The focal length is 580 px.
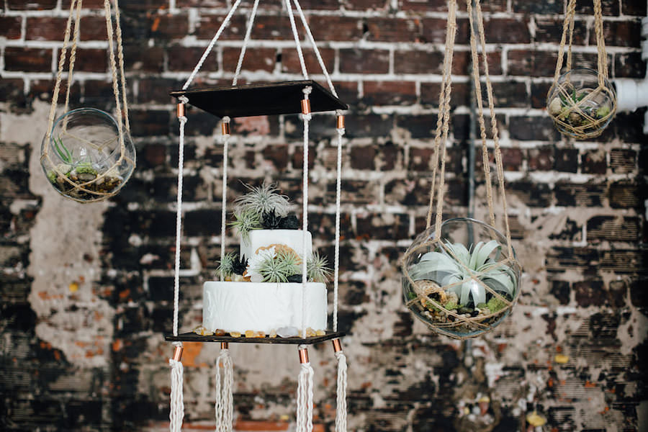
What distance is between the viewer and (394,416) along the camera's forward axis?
155cm

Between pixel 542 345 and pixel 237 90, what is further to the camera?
pixel 542 345

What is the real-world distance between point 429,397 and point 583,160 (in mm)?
774

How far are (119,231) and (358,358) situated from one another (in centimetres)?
74

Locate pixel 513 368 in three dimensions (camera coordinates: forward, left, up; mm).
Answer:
(1557, -509, -410)

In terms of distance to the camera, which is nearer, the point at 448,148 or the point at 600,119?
the point at 600,119

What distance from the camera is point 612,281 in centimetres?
158

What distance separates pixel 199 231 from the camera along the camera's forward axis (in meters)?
1.59

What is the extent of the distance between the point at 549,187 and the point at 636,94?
327 millimetres

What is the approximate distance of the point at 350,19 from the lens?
63.5 inches

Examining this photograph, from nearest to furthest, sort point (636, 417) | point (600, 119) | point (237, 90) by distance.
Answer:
point (237, 90), point (600, 119), point (636, 417)

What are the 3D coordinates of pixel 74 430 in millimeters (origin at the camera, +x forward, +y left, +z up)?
(1562, 674, -580)

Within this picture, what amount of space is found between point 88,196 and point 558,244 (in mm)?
1200

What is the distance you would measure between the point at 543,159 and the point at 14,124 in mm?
1473

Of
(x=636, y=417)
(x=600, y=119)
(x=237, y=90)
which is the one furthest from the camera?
(x=636, y=417)

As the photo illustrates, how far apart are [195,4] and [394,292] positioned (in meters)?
0.97

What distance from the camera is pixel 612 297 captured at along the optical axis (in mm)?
1572

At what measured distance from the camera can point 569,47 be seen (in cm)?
132

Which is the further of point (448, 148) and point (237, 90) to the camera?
point (448, 148)

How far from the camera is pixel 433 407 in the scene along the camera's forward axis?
1.55m

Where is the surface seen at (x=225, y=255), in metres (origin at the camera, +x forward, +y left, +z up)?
(1.26, 0.21, -0.09)

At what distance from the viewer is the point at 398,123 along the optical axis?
63.1 inches

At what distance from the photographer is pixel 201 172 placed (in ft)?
5.24
